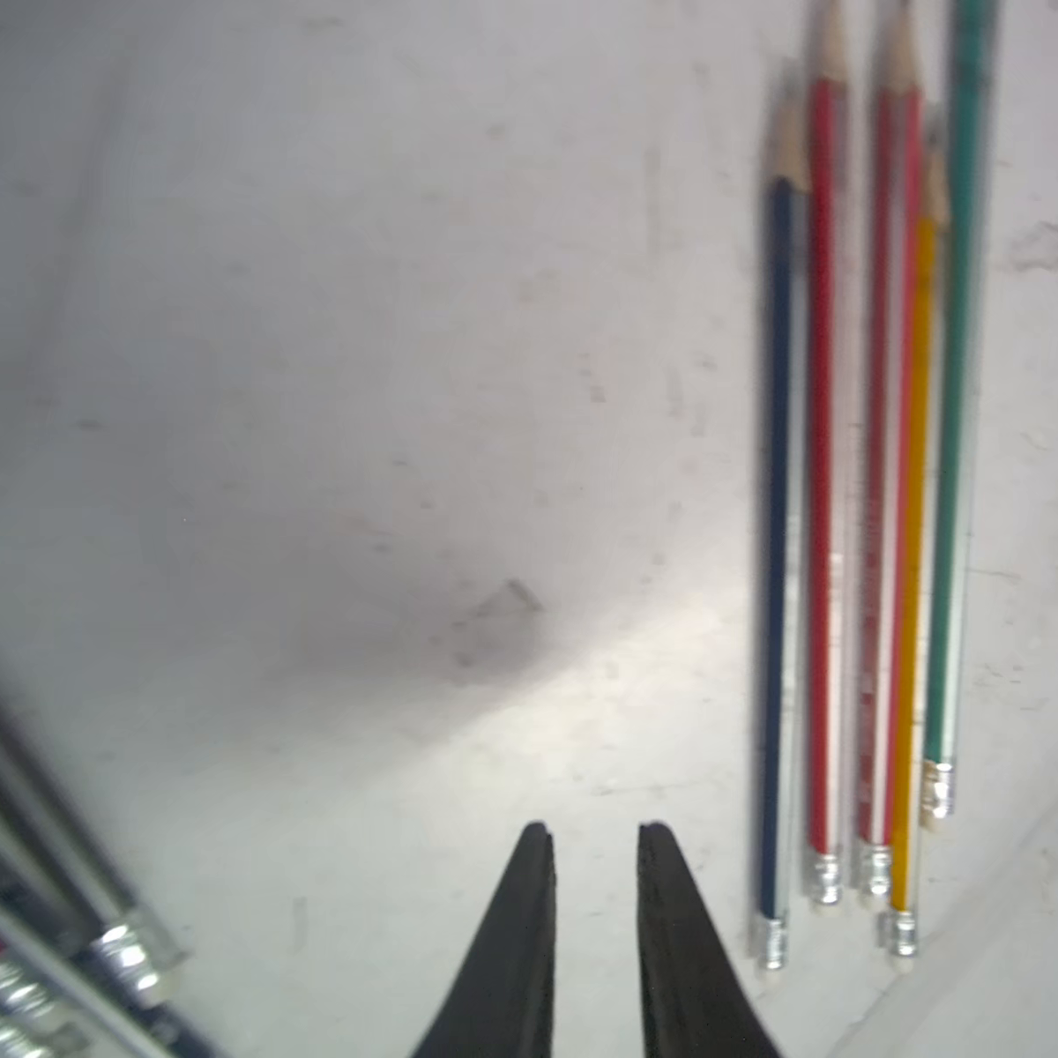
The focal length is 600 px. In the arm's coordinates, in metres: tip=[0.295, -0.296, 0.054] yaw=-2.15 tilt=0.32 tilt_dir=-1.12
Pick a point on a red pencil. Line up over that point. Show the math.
Red pencil: at (832, 53)
Going straight down, the gripper lands at: (606, 857)
Gap right in the image ≈ 0.047 m
Gap up in the image ≈ 0.124 m
Image right, in the arm's axes = (cos(yaw), sin(yaw)) = (cos(-2.15), sin(-2.15)) = (-0.547, -0.837)
Image up, in the arm's axes = (-sin(yaw), cos(yaw)) = (0.837, -0.547)
Move = gap right × image right + gap up × image up = 0.047 × (-0.547, -0.837) + 0.124 × (0.837, -0.547) = (0.078, -0.107) m
New position = tip + move = (0.295, -0.296) + (0.078, -0.107) = (0.373, -0.403) m
Length of the move = √(0.078² + (-0.107)²) = 0.132 m
Lined up before moving (within 0.02 m)? 0.132 ≥ 0.02, so no
